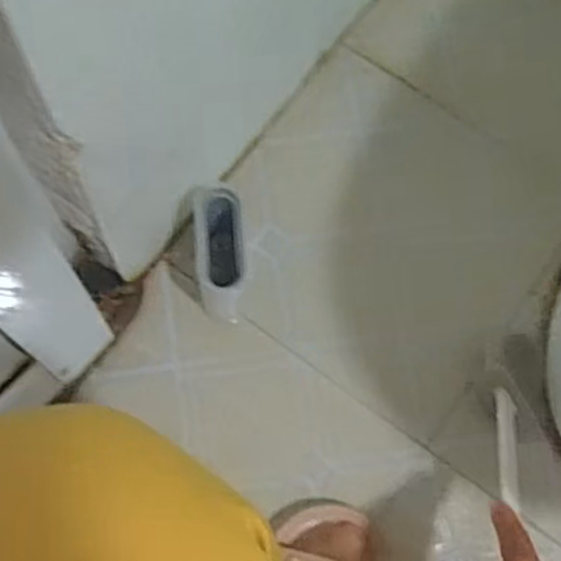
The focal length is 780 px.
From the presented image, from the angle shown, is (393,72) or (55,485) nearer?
(55,485)

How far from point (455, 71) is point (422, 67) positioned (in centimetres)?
3.4

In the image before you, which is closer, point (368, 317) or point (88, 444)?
point (88, 444)

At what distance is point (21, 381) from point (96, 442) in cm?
34.1

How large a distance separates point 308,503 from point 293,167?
0.315 meters

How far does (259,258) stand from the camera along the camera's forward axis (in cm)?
72.9

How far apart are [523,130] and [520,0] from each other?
14.9 cm

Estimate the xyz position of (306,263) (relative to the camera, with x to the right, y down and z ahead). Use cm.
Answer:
(2.4, -1.6, 72.9)

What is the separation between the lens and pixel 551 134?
79.5 centimetres

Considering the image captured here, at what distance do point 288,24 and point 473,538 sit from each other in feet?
1.514

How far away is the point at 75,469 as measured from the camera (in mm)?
237

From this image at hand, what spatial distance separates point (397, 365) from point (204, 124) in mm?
270

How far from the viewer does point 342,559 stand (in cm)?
60.8

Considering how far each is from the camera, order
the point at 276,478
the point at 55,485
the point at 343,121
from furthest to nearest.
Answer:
the point at 343,121 → the point at 276,478 → the point at 55,485

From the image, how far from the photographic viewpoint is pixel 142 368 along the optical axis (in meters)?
0.678

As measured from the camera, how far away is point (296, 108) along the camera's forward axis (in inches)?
30.50

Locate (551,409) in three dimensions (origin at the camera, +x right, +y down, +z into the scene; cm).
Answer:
(24.2, 11.6, 70.5)

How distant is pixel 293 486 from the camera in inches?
26.07

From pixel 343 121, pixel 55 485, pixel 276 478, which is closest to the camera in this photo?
pixel 55 485

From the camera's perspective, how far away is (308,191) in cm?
75.3

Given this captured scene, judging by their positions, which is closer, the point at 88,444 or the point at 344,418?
the point at 88,444

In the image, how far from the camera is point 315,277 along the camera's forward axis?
0.724 meters

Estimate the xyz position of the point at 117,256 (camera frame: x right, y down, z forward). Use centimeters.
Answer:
(-13.3, -1.9, 63.3)
